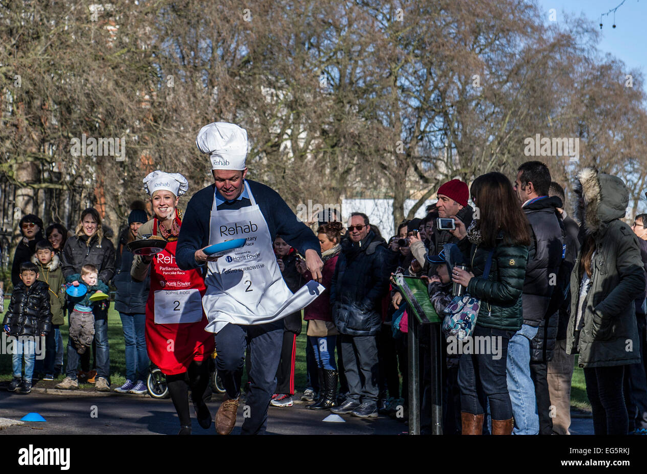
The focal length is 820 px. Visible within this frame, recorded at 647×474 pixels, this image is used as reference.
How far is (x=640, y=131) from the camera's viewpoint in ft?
111

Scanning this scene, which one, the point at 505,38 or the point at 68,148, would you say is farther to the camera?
the point at 505,38

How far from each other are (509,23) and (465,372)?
2341 cm

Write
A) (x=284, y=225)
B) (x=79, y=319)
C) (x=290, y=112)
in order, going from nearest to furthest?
(x=284, y=225), (x=79, y=319), (x=290, y=112)

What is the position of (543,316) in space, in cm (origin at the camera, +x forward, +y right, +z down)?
(649, 175, 63)

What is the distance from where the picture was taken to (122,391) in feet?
31.7

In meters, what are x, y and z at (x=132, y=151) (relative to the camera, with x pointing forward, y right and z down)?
(21.41, -4.99, -2.23)

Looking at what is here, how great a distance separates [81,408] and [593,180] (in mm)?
5628

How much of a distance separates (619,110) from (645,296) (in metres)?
26.8

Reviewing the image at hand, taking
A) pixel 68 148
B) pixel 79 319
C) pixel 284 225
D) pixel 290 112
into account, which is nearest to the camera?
pixel 284 225

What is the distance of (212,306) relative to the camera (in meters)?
5.64

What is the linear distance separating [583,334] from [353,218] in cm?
384

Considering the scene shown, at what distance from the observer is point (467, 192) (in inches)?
251

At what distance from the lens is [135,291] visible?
10.1 m

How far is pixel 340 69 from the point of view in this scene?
1050 inches

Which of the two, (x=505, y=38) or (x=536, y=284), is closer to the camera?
(x=536, y=284)

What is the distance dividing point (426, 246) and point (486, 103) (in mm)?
20452

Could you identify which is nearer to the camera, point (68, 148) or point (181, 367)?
point (181, 367)

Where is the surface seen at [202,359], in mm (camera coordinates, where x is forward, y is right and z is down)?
(6641, -982, 998)

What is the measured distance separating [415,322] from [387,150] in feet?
67.2

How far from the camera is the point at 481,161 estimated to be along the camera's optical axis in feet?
89.9

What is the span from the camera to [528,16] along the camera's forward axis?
27.5 metres

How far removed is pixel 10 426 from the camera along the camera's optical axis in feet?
23.2
